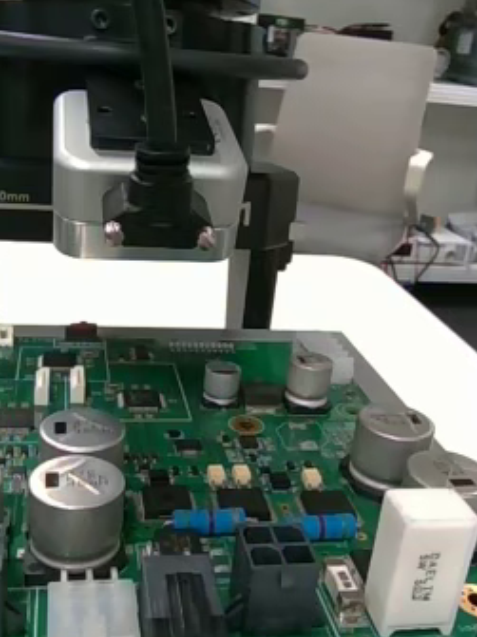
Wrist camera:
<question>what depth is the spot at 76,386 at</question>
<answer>0.21 metres</answer>
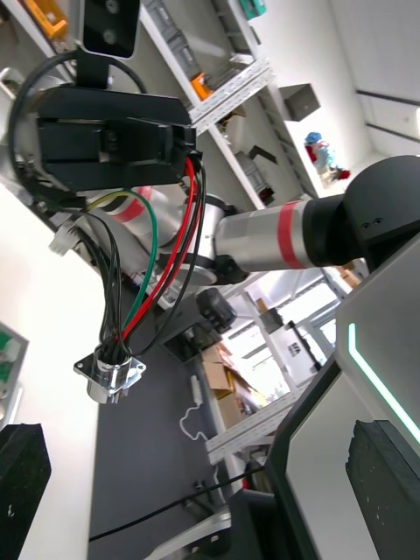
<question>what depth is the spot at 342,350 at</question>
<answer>0.26 metres</answer>
